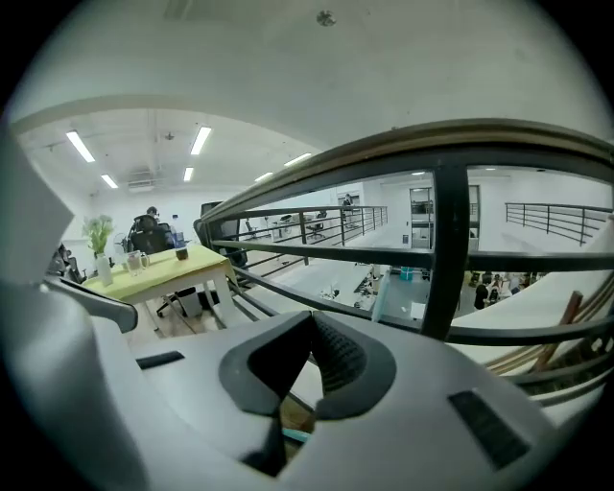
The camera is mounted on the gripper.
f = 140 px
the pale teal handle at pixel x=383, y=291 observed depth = 32 centimetres
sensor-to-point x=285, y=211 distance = 188 centimetres
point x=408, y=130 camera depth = 18 centimetres
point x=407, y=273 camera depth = 551 centimetres
